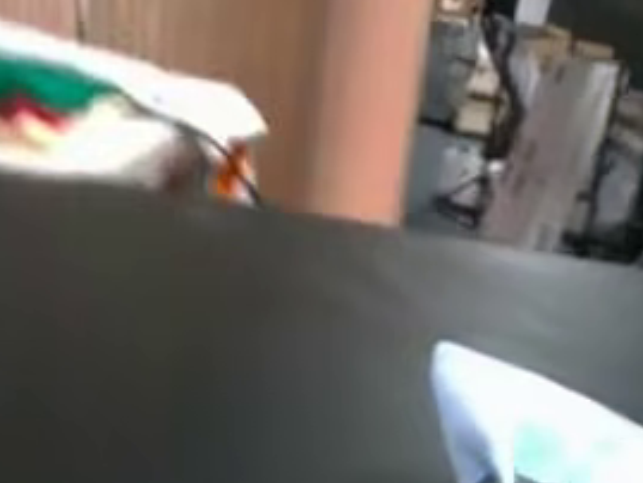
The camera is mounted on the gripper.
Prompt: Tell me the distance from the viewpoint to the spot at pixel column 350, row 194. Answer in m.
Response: 1.546 m

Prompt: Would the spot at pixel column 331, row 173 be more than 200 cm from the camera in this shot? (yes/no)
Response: no

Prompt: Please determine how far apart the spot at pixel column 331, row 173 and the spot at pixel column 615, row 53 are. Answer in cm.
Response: 104.2 cm

